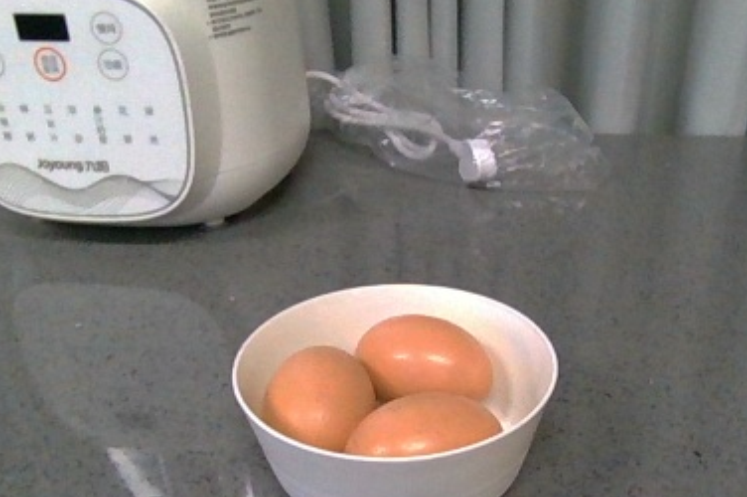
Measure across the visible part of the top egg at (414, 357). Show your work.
Actual span ≈ 5.2 cm
Opposite edges: (358, 357), (489, 357)
Span in pixels = 489 - 358 = 131 px
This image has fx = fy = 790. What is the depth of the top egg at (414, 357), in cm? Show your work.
Depth = focal length * actual span / span in pixels = 790 * 5.2 / 131 = 31.4 cm
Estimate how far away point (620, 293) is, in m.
0.44
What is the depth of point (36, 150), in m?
0.46
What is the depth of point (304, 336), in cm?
32.3
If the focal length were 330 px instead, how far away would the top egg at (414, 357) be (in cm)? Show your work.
Depth = focal length * actual span / span in pixels = 330 * 5.2 / 131 = 13.1 cm
